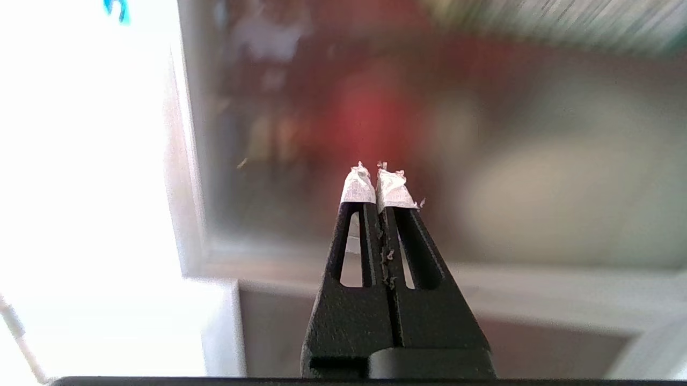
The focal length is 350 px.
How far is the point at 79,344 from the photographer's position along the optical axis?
95.4 centimetres

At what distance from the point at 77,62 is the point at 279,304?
1.743 feet

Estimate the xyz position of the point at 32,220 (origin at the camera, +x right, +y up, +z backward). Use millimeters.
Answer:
(-680, -56, -755)

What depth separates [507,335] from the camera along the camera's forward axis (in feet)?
1.550

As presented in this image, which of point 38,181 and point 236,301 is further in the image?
point 38,181

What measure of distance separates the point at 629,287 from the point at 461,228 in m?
0.217

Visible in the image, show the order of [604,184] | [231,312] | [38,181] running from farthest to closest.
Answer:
[38,181]
[231,312]
[604,184]

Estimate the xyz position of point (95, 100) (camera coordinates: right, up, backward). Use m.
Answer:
(-0.437, 0.167, -0.609)

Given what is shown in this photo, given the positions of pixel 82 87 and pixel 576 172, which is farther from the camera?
pixel 82 87

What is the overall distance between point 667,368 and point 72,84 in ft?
3.230

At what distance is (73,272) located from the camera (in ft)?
2.664

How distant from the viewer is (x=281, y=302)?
1.570 ft

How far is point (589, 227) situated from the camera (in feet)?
1.285

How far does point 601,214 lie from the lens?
1.257 feet

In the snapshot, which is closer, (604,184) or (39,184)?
(604,184)

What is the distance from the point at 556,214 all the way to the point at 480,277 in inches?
4.59

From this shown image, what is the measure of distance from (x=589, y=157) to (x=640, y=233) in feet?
0.377

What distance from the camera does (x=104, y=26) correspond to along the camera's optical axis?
0.548 m

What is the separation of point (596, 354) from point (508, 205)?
0.265 m

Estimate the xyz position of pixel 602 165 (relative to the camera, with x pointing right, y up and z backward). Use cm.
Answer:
(27.6, 3.1, -36.4)

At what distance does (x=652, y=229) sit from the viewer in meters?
0.384

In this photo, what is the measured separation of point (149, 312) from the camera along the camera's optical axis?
0.852m

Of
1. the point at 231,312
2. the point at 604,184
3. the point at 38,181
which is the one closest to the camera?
the point at 604,184
